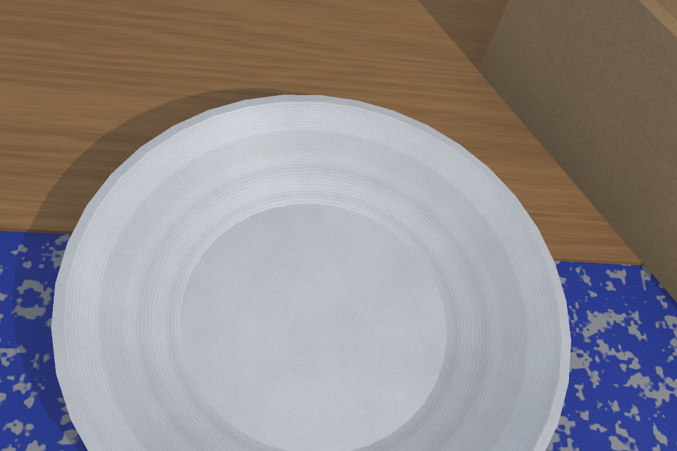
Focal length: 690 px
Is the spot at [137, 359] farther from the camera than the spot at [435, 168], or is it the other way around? spot at [435, 168]
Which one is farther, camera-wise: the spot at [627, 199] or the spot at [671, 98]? spot at [627, 199]
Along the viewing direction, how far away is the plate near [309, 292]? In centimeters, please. 22.6
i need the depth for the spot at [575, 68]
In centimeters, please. 24.7
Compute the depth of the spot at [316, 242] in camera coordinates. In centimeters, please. 23.6
